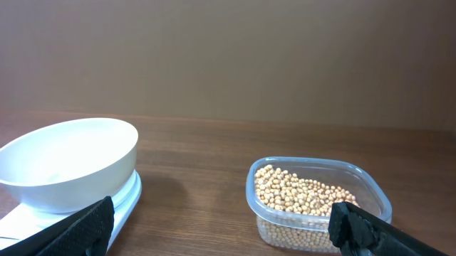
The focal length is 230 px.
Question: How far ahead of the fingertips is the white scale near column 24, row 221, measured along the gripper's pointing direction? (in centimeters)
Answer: Roughly 13.9cm

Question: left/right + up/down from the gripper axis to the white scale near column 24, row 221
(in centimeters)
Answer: Left: 25.3cm, down: 15.6cm

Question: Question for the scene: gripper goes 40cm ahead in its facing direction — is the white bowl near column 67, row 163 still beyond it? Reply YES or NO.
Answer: NO

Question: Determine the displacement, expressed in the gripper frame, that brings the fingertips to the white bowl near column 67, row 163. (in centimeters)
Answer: Left: 24.7cm, down: 12.7cm, forward: 22.6cm

